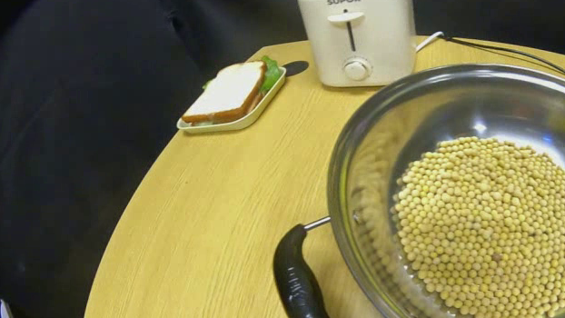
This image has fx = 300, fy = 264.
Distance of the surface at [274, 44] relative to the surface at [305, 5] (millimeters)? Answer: 359 mm.
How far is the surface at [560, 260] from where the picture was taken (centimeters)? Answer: 12.2 cm.
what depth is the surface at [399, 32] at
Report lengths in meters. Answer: 0.299 m.
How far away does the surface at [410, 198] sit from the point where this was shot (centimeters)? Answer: 21.0 cm.
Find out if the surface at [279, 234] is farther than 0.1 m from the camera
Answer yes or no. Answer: Yes.
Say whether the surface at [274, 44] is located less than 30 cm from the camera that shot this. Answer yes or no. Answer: No.
